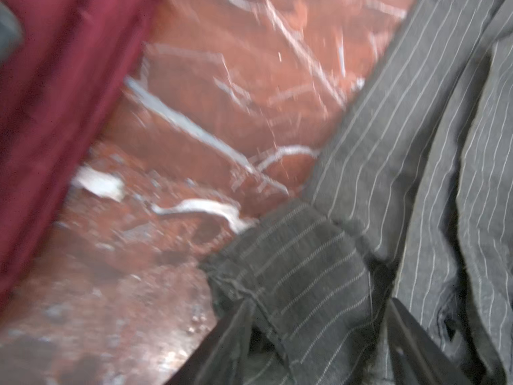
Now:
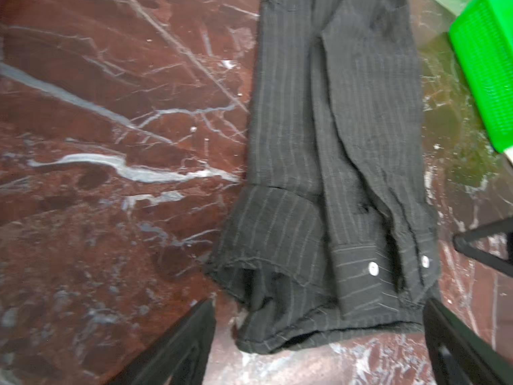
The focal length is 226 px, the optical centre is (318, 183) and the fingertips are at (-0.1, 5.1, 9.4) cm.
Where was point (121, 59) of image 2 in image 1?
[249, 83]
